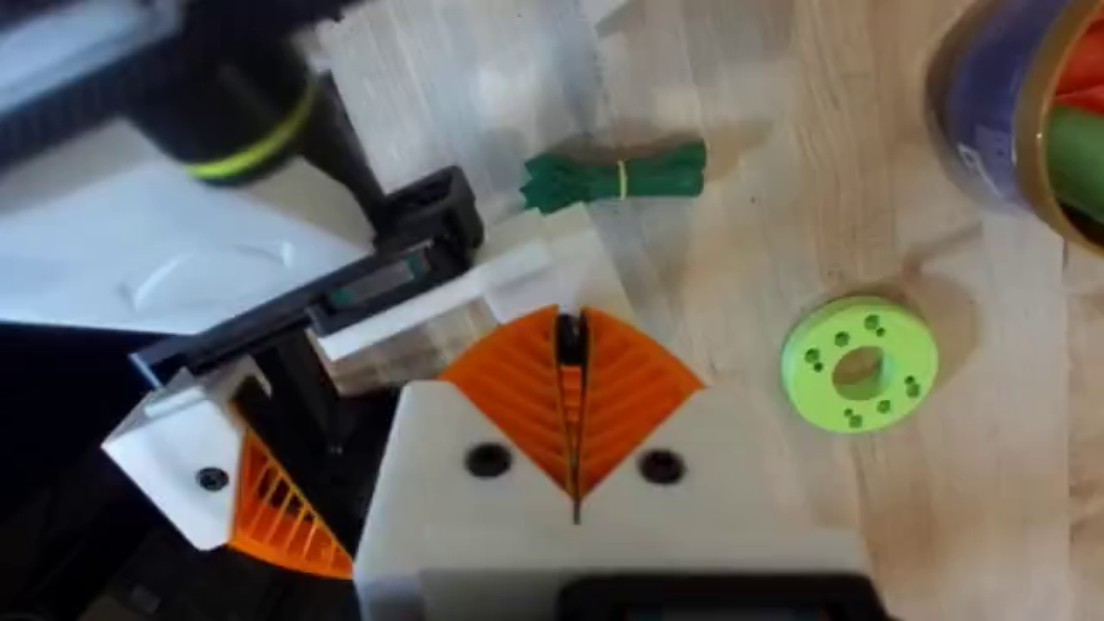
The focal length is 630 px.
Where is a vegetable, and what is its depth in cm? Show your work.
Position in the image: (613, 178)
Edge pixels: (524, 184), (703, 170)
Span in the image = √((703 − 524)² + (184 − 170)²) = 180 px
True span ≈ 9.4 cm
Depth = focal length × true span / span in the image = 630 × 9.4 / 180 = 32.9 cm
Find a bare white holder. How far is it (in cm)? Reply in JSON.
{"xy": [520, 273], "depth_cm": 17.8}
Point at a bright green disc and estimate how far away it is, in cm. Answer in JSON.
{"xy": [861, 364], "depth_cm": 39.7}
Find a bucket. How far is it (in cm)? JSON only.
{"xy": [1018, 104], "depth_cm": 25.5}
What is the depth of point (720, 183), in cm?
35.4
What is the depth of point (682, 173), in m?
0.33
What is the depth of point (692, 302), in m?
0.38
